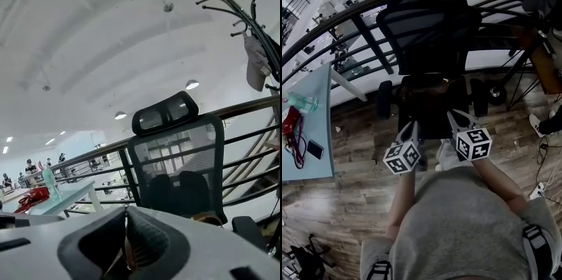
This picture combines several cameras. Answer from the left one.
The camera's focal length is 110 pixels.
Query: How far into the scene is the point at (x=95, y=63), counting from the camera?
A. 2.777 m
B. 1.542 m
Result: A. 2.777 m
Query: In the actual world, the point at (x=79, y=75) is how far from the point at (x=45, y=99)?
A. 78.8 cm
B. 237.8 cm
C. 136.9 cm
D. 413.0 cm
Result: C. 136.9 cm
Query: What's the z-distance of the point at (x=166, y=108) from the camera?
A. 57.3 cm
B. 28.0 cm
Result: A. 57.3 cm
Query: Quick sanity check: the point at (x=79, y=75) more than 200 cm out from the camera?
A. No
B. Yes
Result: B. Yes
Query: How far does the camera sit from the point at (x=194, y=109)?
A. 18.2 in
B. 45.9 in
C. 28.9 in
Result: A. 18.2 in
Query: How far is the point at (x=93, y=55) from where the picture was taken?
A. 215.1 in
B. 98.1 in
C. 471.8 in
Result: B. 98.1 in
